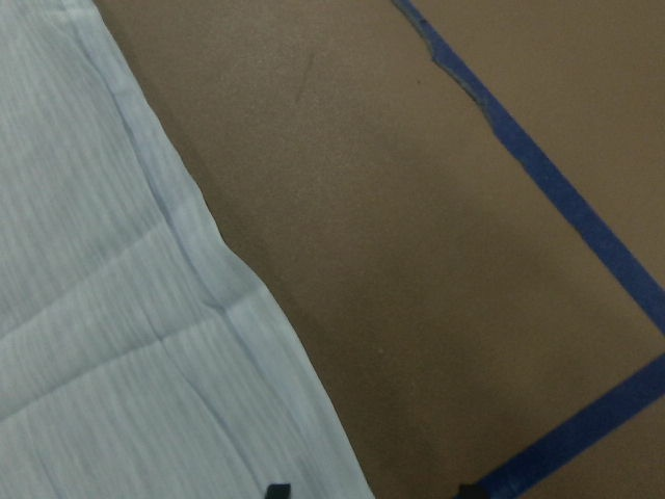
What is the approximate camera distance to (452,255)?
0.176 m

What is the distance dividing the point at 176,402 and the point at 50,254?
0.272 ft

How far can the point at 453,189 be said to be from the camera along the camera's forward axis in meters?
0.183

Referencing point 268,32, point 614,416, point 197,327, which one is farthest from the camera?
point 268,32

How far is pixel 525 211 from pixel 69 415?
0.606 ft

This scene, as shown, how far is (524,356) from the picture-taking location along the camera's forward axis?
0.537ft

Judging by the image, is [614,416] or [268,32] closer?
[614,416]

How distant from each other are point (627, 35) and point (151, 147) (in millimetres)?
199

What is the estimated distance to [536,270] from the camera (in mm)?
171

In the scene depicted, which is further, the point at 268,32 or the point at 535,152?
the point at 268,32

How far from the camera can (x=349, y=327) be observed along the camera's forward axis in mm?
174

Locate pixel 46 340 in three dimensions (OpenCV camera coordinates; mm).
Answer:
(-112, 36, 186)

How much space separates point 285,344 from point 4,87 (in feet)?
0.594

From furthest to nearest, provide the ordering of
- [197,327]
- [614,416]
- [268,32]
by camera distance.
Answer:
[268,32] → [197,327] → [614,416]

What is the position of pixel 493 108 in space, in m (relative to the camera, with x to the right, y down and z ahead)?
(0.063, -0.055, 0.190)

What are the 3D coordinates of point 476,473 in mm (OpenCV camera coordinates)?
(46, 73, 156)

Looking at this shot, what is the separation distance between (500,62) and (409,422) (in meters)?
0.144

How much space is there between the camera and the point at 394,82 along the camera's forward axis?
199mm

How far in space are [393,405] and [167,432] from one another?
0.264 ft

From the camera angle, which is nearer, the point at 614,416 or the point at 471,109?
the point at 614,416

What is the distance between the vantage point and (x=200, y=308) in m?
0.180

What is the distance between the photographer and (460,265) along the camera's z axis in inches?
6.88

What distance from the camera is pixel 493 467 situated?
15.6 cm
